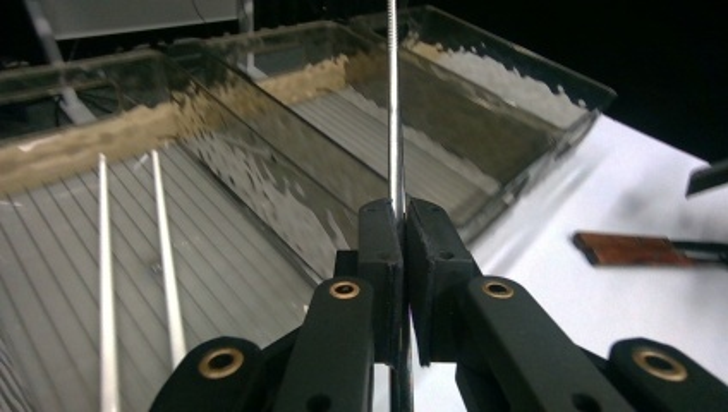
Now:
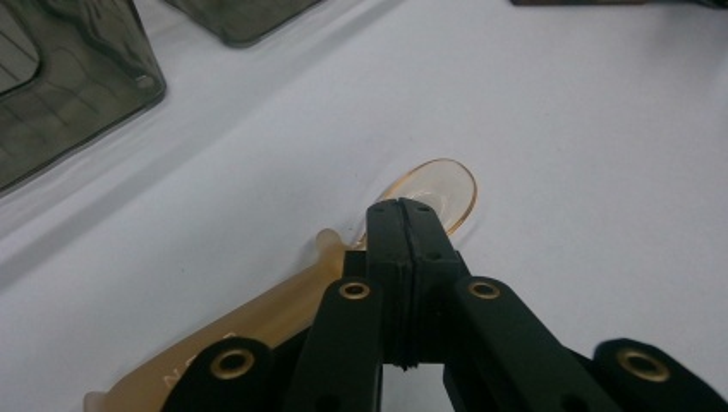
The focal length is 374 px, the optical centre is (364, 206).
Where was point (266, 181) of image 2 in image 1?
out of view
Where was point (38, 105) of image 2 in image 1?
hidden
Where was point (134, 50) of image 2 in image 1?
hidden
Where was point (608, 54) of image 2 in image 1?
[667, 316]
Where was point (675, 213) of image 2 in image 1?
out of view
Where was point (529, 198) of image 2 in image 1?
out of view
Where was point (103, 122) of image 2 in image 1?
hidden
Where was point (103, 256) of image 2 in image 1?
out of view
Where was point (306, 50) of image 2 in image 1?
hidden
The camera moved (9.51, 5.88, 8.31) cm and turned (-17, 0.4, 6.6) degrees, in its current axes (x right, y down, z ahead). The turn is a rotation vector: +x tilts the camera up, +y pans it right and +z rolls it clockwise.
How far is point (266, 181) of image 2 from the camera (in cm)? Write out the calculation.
Same point in image 1: out of view, so can't triangulate
Depth by eye ~ 14.5 cm
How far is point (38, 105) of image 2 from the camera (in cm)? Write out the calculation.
Same point in image 1: hidden, so can't triangulate
Depth by eye ~ 11.9 cm
